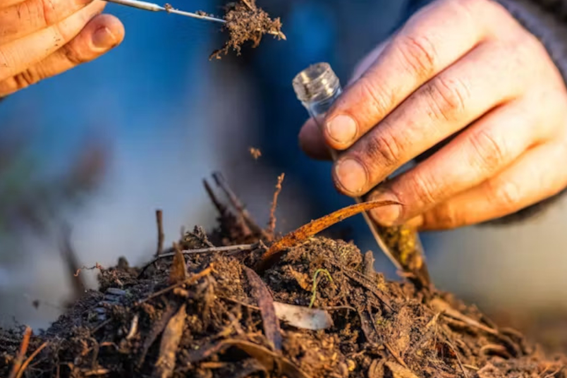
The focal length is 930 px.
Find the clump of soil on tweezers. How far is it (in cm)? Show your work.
Location: (246, 24)
Opposite edges: (210, 56), (262, 9)
Size in pixels = sqrt((262 - 210)^2 + (56 - 9)^2) = 70 px
Actual size ≈ 2.9 cm
Distance = focal length * actual size / size in pixels = 930 * 2.9 / 70 = 38.5 cm
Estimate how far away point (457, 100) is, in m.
0.448
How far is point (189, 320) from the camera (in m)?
0.319
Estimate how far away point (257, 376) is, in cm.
31.4
